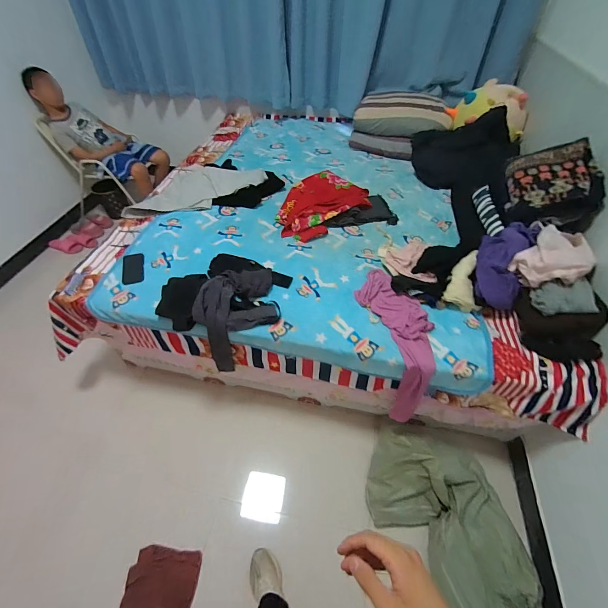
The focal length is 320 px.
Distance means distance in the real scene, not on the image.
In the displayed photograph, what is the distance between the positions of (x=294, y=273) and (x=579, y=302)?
0.96 metres

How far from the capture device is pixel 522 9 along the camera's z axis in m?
1.73

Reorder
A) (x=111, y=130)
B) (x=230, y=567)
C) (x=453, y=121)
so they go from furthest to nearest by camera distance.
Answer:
1. (x=111, y=130)
2. (x=453, y=121)
3. (x=230, y=567)

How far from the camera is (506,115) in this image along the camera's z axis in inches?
66.42

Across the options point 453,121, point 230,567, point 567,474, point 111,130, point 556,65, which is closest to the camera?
point 567,474

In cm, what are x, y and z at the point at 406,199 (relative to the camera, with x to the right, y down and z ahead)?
(53.3, -54.7, 166.4)

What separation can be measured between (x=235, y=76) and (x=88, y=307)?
1.93 meters

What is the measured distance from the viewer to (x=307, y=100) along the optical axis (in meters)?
2.21

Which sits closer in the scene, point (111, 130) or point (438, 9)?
point (438, 9)

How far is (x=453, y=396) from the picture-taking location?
44.61 inches

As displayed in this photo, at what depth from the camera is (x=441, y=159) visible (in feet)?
5.93

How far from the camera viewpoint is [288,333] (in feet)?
3.68

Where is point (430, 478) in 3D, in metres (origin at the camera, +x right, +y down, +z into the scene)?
(0.487, 0.674, 1.233)

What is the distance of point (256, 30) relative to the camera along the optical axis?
6.603ft

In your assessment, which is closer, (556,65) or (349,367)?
(349,367)

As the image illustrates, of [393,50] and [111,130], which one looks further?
[111,130]

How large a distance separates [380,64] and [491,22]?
0.62m

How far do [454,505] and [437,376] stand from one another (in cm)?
53.3

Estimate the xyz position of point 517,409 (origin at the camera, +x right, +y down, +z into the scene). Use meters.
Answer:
(0.726, 0.360, 1.085)

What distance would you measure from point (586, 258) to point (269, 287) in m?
1.08

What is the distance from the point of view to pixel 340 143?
2.06 meters

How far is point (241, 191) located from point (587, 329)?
1497mm

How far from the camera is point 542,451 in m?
1.19
